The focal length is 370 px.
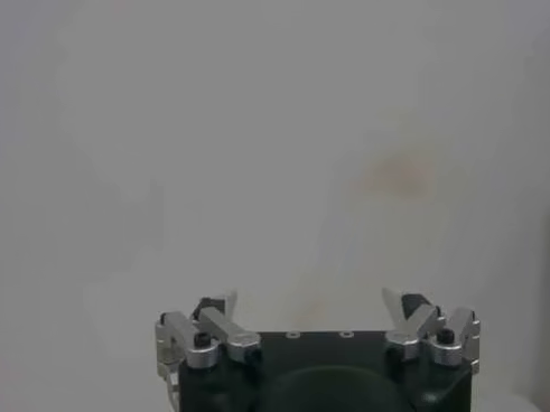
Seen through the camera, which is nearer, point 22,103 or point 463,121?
point 463,121

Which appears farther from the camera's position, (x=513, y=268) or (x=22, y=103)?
(x=22, y=103)

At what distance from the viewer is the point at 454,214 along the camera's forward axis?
49.2cm

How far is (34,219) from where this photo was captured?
56.3 cm

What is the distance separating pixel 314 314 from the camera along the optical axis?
1.702ft

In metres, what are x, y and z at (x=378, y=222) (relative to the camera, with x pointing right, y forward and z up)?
(0.143, 0.505, -0.023)

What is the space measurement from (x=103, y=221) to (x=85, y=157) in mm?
96

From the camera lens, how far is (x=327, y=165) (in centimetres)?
51.1

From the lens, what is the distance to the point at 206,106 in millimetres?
528

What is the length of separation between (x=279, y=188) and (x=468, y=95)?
0.286 metres

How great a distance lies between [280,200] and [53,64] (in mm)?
385

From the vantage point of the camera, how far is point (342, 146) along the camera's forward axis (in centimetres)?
50.8

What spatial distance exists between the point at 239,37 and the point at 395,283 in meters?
0.406

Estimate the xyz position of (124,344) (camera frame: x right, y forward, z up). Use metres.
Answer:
(-0.222, 0.552, -0.205)

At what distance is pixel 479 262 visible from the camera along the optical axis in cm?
49.0

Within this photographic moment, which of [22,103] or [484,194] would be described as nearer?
[484,194]

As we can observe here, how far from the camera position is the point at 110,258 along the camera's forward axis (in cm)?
55.2

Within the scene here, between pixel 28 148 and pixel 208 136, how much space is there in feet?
0.890

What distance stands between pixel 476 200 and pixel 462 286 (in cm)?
11.9

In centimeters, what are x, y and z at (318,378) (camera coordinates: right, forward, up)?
(1.6, 13.2, -6.3)

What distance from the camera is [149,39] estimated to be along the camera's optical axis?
533 millimetres
